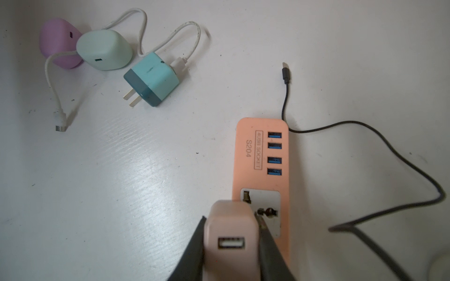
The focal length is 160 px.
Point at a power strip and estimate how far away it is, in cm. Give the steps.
Location: (258, 136)
Edge pixels: (232, 191), (289, 190)
Span in the image = sqrt((289 - 232)^2 + (191 - 190)^2) = 57 px
True span: about 4.9 cm
Distance = focal length * true span / span in the image = 160 * 4.9 / 57 = 13.8 cm
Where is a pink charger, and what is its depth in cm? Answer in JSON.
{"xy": [230, 233], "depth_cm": 7.1}
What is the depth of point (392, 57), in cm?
18.9
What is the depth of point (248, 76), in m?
0.195
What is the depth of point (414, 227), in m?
0.148
